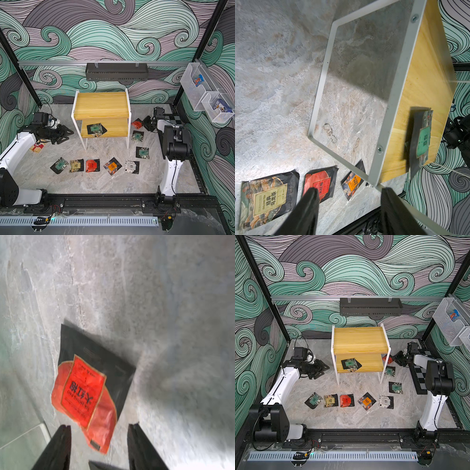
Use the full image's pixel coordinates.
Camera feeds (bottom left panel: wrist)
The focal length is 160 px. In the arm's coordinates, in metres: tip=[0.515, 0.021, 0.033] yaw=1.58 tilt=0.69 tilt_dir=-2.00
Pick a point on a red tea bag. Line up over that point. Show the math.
Red tea bag: at (86, 389)
Spot straight below the gripper: (119, 410)
Gap right in the picture ≈ -0.030 m
Gap up in the picture ≈ 0.008 m
Picture right, in the arm's axes = (cos(yaw), sin(yaw)) = (cos(1.58), sin(1.58)) = (-0.009, 1.000)
Picture up, in the arm's axes = (-sin(yaw), cos(yaw)) = (-1.000, -0.009)
Move = gap right × picture right + gap up × picture up = -0.030 × (-0.009, 1.000) + 0.008 × (-1.000, -0.009) = (-0.008, -0.030) m
Target = tip + move = (0.515, 0.021) + (-0.008, -0.030) = (0.507, -0.009) m
Distance to move = √((-0.008)² + (-0.030)²) = 0.031 m
Lined up already (within 0.02 m)? 0.031 ≥ 0.02, so no
